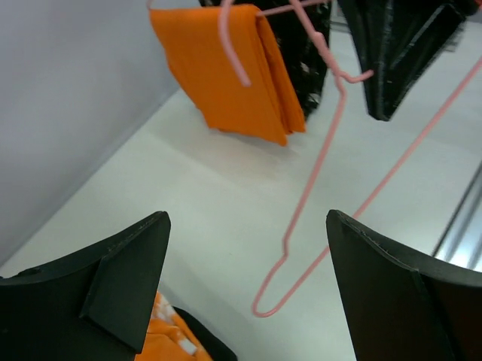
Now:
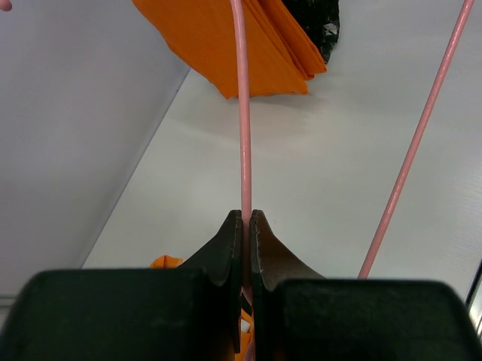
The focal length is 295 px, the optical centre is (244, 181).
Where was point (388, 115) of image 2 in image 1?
[346, 181]
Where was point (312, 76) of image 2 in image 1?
[291, 132]
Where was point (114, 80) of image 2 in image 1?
[102, 80]
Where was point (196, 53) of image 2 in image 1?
[195, 82]
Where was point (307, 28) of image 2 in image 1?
[296, 90]
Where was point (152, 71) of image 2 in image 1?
[142, 82]
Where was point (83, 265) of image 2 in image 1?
[11, 258]
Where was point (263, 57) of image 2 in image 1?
[257, 107]
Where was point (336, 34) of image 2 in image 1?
[317, 103]
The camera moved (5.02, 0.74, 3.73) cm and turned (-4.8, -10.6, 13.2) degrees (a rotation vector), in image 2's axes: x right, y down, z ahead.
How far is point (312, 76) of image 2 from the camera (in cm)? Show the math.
In image 1: (291, 132)
Lens distortion: small
With the camera's turn undone = (291, 132) rotated by (4.8, 10.6, -13.2) degrees = (334, 87)
Disparity in x = 334 − 312 = 22 px
Pixels from centre = 334 − 244 = 90 px
Depth = (focal length × move right − pixels from centre × move ahead) / disparity = (295 × 5.02 − 90 × 3.73) / 22 = (1480.9 − 335.7) / 22 = 1145.2 / 22 = 52.1 cm
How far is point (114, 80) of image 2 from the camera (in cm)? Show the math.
In image 1: (102, 80)
Lens distortion: small
With the camera's turn undone = (102, 80) rotated by (4.8, 10.6, -13.2) degrees = (141, 88)
Disparity in x = 141 − 114 = 27 px
Pixels from centre = 141 − 244 = -103 px
Depth = (focal length × move right − pixels from centre × move ahead) / disparity = (295 × 5.02 − (-103) × 3.73) / 27 = (1480.9 − (-384.19)) / 27 = 1865.09 / 27 = 69.1 cm
